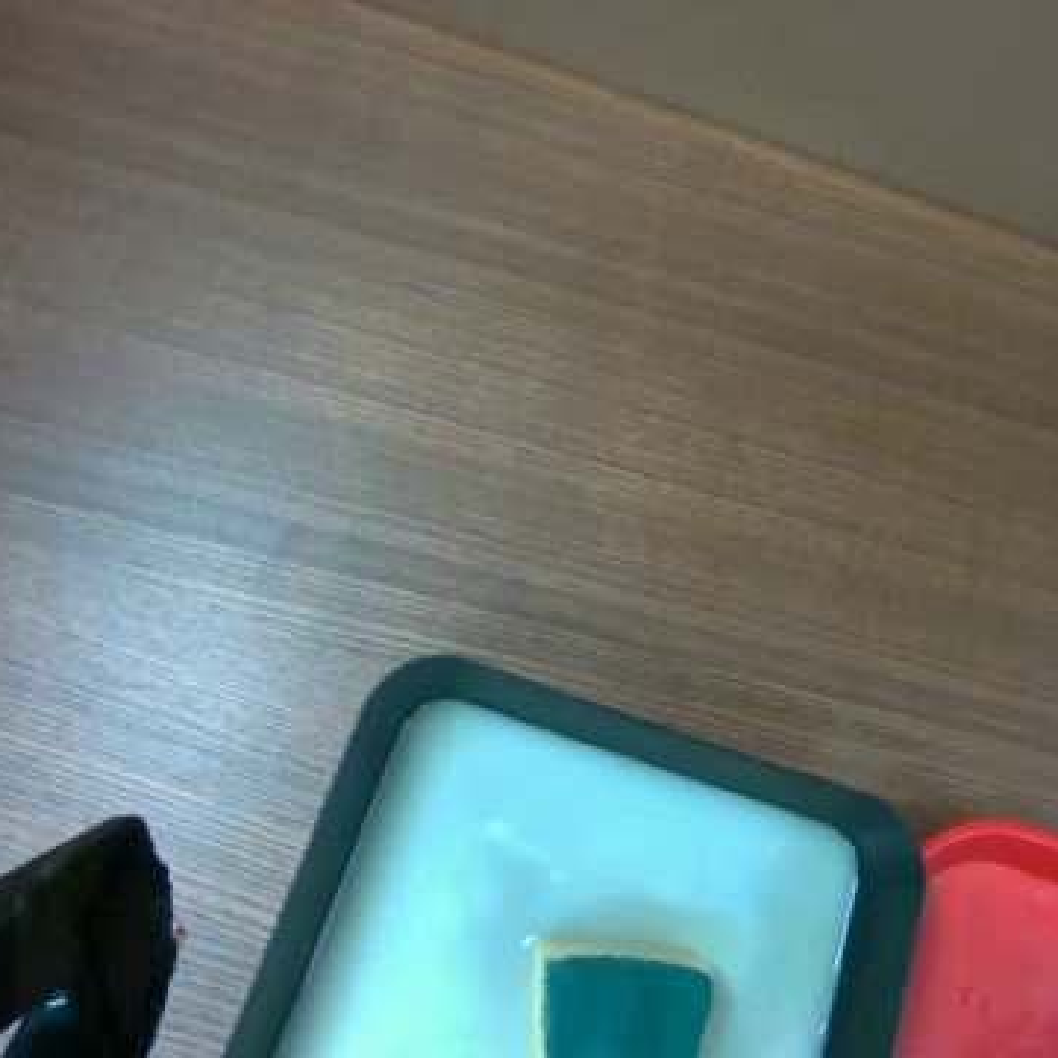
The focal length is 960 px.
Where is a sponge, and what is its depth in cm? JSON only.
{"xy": [627, 997], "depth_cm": 28.9}
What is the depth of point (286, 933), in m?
0.306
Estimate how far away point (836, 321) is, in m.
0.417
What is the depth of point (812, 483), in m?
0.391
